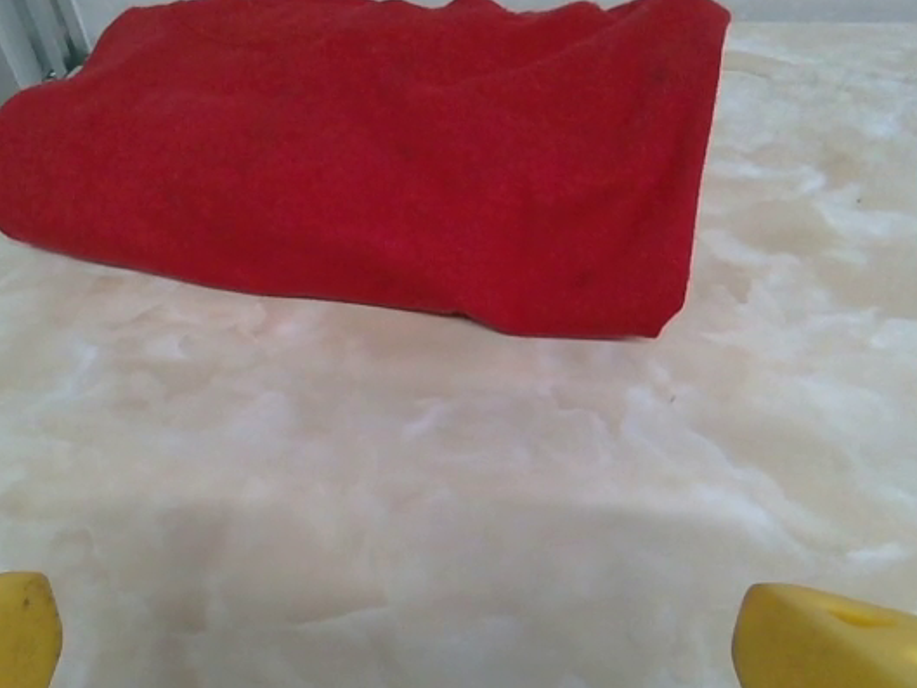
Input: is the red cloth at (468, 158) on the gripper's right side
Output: yep
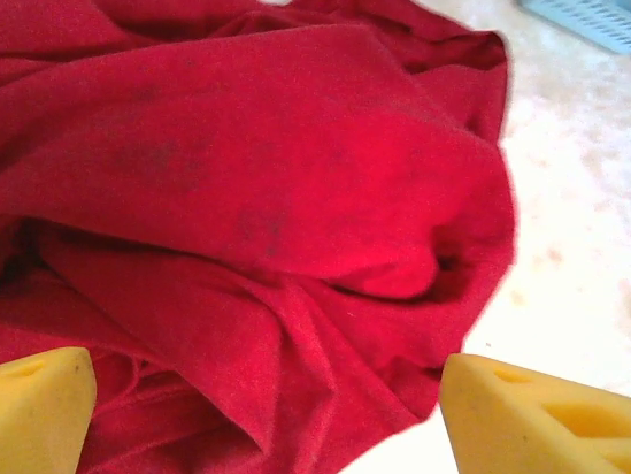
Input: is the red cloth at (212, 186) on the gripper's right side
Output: nope
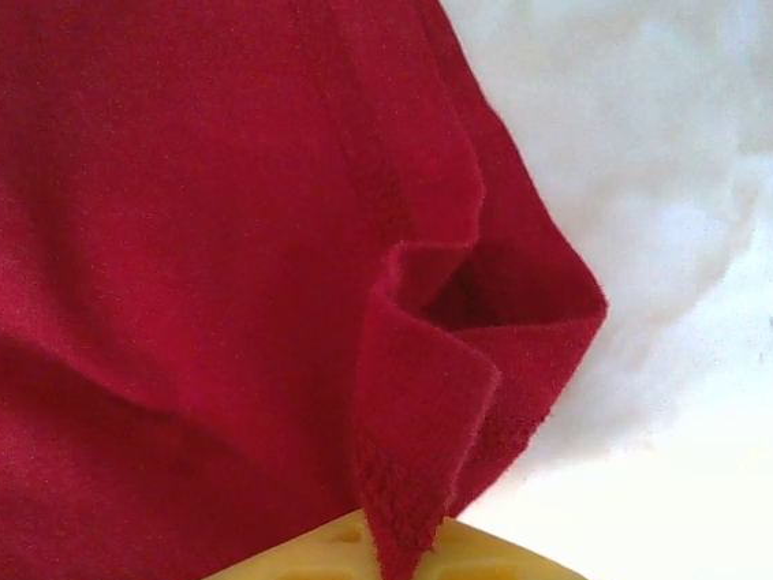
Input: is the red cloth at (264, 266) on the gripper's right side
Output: nope
